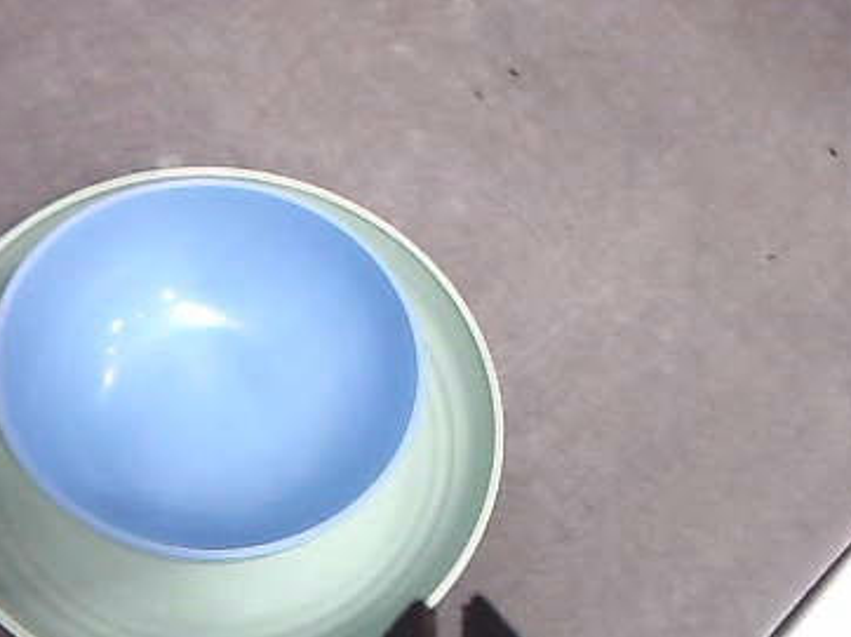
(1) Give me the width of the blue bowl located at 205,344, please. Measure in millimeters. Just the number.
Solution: 130
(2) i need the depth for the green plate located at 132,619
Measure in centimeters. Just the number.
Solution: 35.4
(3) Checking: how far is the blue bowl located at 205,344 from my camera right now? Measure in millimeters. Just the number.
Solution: 390
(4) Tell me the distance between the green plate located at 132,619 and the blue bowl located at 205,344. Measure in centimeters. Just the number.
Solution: 10.0
